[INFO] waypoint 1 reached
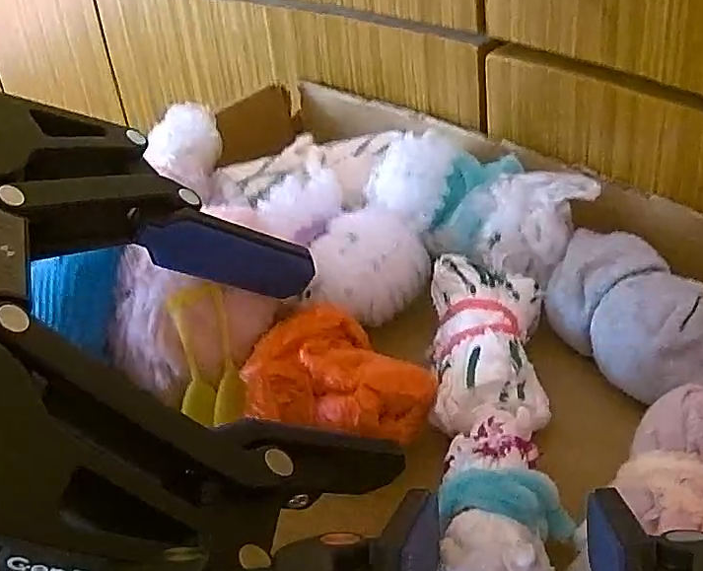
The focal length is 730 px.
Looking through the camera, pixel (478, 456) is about 16.4cm away.
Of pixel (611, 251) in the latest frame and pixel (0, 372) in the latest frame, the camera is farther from pixel (611, 251) in the latest frame.
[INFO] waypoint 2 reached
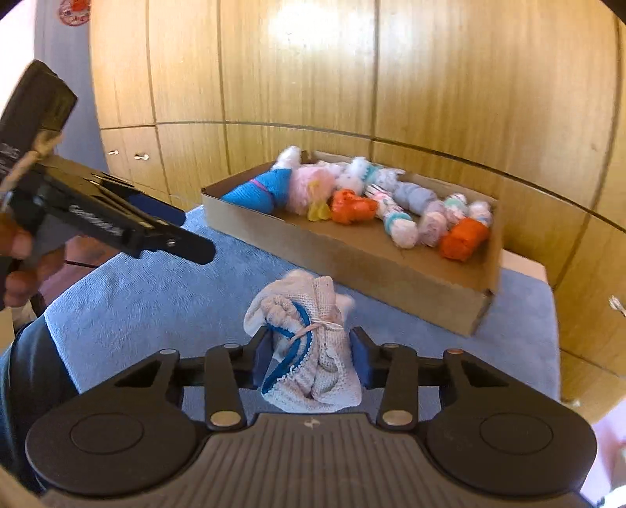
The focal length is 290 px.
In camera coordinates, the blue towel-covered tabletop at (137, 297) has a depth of 21.0cm.
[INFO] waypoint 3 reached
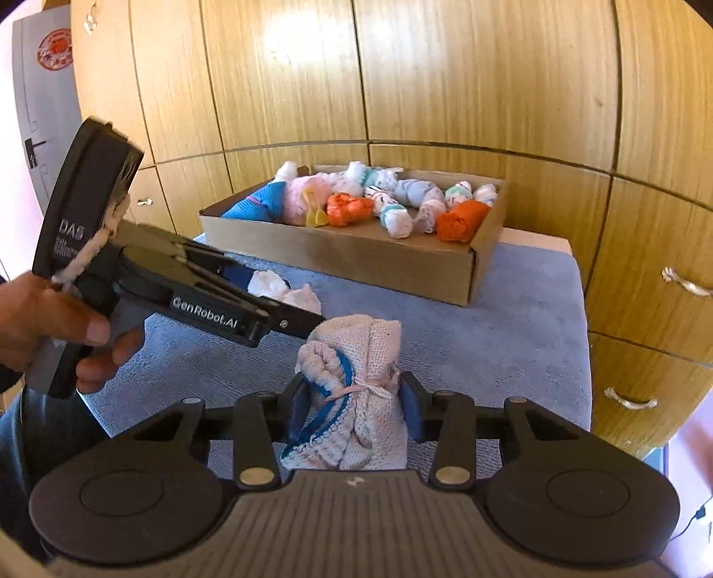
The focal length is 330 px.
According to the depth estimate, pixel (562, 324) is 19.0cm from the camera.
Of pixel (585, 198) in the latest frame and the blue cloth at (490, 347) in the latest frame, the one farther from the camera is pixel (585, 198) in the latest frame.
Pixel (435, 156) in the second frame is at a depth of 31.9cm.
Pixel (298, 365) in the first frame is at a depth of 18.6cm.
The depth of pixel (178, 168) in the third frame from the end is 24.5cm.
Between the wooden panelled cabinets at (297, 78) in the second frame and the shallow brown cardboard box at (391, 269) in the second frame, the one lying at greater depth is the wooden panelled cabinets.
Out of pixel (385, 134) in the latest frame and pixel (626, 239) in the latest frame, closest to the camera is pixel (626, 239) in the latest frame.
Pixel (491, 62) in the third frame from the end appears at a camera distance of 23.1cm.
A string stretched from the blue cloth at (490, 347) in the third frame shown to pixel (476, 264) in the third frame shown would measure 5.6cm.
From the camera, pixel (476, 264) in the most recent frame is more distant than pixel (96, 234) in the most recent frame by 10.0cm.
